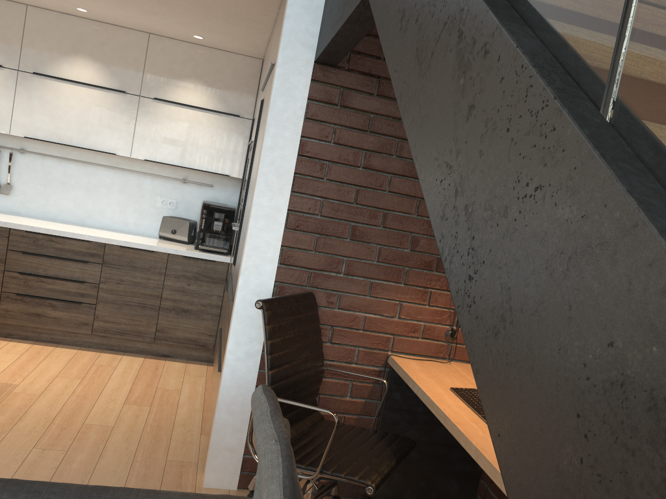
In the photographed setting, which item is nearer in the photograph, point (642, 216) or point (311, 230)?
point (642, 216)

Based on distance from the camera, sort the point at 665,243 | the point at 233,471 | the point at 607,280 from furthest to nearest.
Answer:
the point at 233,471
the point at 607,280
the point at 665,243

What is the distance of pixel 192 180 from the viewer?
483cm

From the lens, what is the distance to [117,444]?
2.93m

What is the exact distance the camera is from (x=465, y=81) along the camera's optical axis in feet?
2.56

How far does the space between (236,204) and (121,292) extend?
121cm

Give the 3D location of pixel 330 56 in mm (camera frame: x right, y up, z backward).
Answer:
(-9, 804, -2404)

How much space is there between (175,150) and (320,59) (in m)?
2.31

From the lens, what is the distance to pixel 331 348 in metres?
2.72

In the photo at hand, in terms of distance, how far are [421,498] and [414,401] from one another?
0.51 m

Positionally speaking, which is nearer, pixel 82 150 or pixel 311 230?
pixel 311 230

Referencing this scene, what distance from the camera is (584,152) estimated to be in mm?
492

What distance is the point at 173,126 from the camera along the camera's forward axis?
4.45 metres

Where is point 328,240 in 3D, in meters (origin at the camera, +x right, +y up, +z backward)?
(-0.02, 0.04, -2.65)

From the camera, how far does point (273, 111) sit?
2538 millimetres

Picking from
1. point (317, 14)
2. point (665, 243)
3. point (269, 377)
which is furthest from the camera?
point (317, 14)

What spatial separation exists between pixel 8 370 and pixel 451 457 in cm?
274

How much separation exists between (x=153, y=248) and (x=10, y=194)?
4.46 ft

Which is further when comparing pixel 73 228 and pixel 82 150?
pixel 82 150

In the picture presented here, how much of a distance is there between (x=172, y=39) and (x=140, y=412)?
2.73m

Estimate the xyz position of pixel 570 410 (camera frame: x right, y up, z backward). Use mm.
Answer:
(187, -127, -454)

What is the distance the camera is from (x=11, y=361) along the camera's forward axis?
3.77 m

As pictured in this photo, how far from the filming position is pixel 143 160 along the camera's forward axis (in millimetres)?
4648
